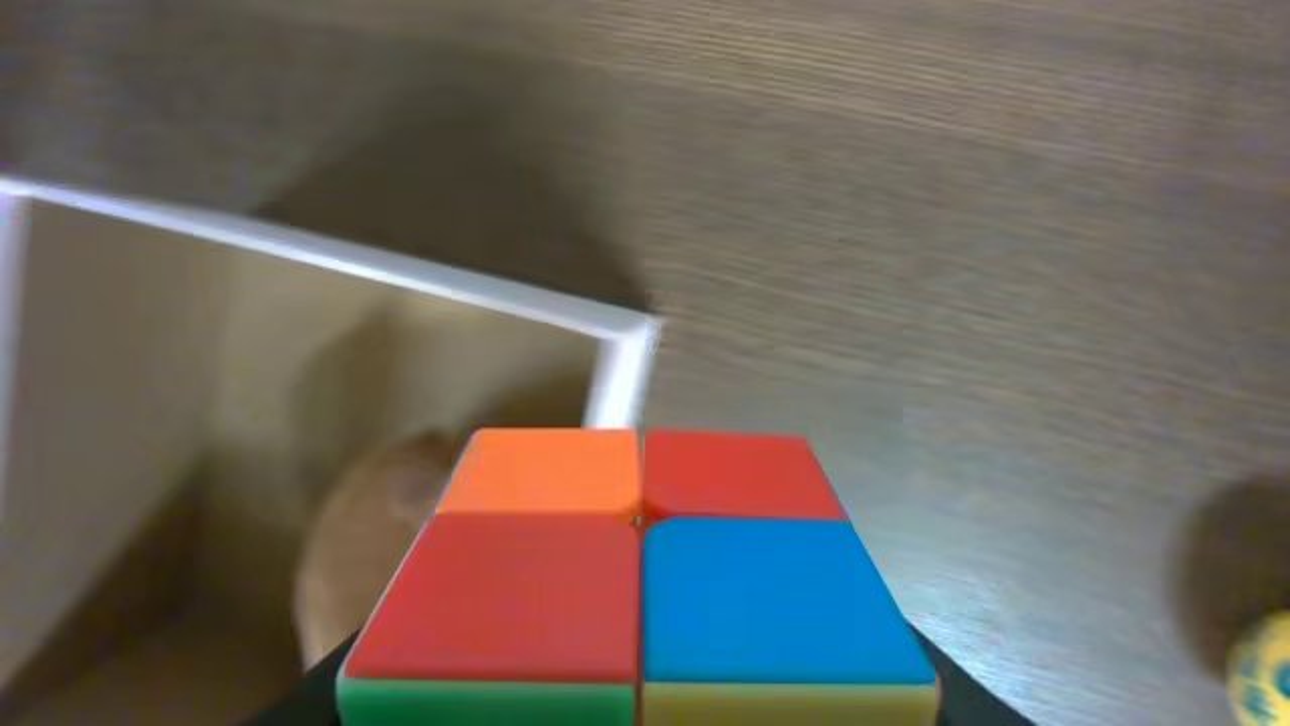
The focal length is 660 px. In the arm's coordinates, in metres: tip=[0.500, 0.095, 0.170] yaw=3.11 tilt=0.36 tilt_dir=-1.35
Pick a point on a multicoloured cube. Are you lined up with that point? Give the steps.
Multicoloured cube: at (633, 577)
Where the gripper would land: (680, 409)
Gap right in the image ≈ 0.003 m
Gap up in the image ≈ 0.015 m (measured parallel to the ground, though from here the point appears below the landing spot)
Image right, in the arm's axes = (cos(yaw), sin(yaw)) = (cos(3.11), sin(3.11)) = (-1.000, 0.032)
Image up, in the arm's axes = (-sin(yaw), cos(yaw)) = (-0.032, -1.000)
Move = gap right * image right + gap up * image up = 0.003 * (-1.000, 0.032) + 0.015 * (-0.032, -1.000) = (-0.003, -0.015) m
New position = tip + move = (0.500, 0.095) + (-0.003, -0.015) = (0.497, 0.080) m
Length of the move = sqrt((-0.003)^2 + (-0.015)^2) = 0.015 m
Lined up (within 0.02 m)? 0.015 < 0.02, so yes
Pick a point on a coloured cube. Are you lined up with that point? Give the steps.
Coloured cube: at (718, 474)
Where the gripper would land: (680, 409)
Gap right in the image ≈ 0.011 m
Gap up in the image ≈ 0.020 m (measured parallel to the ground, though from here the point appears below the landing spot)
Image right, in the arm's axes = (cos(yaw), sin(yaw)) = (cos(3.11), sin(3.11)) = (-1.000, 0.032)
Image up, in the arm's axes = (-sin(yaw), cos(yaw)) = (-0.032, -1.000)
Move = gap right * image right + gap up * image up = 0.011 * (-1.000, 0.032) + 0.020 * (-0.032, -1.000) = (-0.012, -0.020) m
New position = tip + move = (0.500, 0.095) + (-0.012, -0.020) = (0.488, 0.075) m
Length of the move = sqrt((-0.012)^2 + (-0.020)^2) = 0.023 m
Lined up (within 0.02 m)? 0.023 >= 0.02, so no
